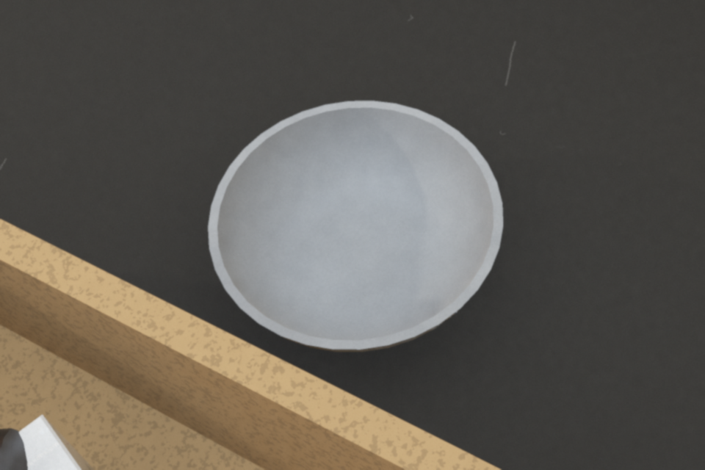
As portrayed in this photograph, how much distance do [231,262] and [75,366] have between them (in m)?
0.062

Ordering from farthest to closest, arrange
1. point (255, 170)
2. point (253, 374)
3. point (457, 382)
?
point (255, 170), point (457, 382), point (253, 374)

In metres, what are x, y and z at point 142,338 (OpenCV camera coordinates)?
(-0.053, 0.026, 0.249)

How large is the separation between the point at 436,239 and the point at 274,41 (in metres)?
0.117

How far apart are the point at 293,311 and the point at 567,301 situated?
0.090 meters

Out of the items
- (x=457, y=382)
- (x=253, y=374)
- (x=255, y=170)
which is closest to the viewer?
(x=253, y=374)

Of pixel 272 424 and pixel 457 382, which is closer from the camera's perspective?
pixel 272 424

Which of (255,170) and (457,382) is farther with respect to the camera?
(255,170)

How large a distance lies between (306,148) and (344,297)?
0.183 feet

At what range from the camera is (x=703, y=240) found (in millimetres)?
330

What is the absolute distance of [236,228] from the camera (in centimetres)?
32.8

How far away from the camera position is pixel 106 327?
25.9 cm

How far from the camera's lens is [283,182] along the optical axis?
34.3 centimetres

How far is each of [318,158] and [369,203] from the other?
0.024 metres

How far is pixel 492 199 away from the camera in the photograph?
31.4cm

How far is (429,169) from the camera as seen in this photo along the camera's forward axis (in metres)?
0.339

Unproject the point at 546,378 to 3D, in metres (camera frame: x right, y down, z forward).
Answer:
(0.061, 0.045, 0.308)

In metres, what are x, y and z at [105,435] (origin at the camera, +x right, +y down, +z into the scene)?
(-0.078, 0.063, 0.308)

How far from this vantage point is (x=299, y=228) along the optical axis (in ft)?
1.120

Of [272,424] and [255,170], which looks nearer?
[272,424]

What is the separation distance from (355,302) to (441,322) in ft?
0.135

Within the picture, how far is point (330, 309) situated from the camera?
1.061 feet

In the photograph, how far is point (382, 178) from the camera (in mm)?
347
